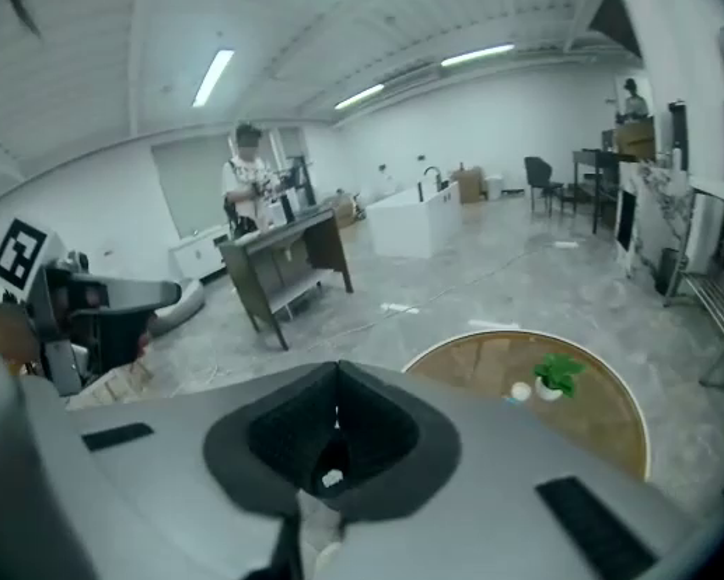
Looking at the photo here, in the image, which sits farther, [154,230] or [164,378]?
[154,230]

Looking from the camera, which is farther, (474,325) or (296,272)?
(296,272)

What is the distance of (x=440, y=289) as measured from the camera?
5.007 feet

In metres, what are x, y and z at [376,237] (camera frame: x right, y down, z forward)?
(0.158, -0.566, 2.245)

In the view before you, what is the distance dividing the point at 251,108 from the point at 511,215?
456.0 centimetres

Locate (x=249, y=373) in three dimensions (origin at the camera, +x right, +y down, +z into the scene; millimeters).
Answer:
(-664, 525, 1155)

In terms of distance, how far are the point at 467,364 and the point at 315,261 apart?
4.935 ft

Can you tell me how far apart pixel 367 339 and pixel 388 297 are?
0.44 m

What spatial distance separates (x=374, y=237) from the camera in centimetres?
226.0

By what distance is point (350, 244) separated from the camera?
2.91 meters

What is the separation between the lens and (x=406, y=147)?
13.386 ft

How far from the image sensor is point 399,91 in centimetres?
311.3

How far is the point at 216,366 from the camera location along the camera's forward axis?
1237mm

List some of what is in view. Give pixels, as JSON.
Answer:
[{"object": "table", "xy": [605, 429]}]

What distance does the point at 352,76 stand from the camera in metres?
2.61

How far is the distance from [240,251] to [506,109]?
475.2cm

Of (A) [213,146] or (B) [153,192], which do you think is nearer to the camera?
(B) [153,192]

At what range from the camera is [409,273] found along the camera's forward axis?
1828mm
